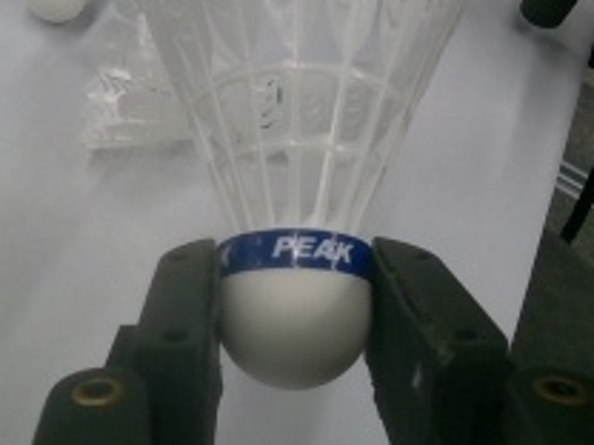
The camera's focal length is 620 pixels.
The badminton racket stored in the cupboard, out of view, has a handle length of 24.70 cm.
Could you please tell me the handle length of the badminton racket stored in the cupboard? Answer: 24.70 cm
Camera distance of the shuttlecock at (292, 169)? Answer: Around 9.4 cm
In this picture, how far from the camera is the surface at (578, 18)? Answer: Around 37.1 cm
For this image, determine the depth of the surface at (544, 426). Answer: Around 6.6 cm
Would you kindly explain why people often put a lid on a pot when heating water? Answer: A lid keeps heat in, so the water boils sooner.
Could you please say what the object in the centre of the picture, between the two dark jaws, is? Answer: A shuttlecock
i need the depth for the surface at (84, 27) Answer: Around 25.4 cm
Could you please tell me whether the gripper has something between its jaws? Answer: Yes, the gripper has an object between its jaws.
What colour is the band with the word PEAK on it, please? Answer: The band is blue.
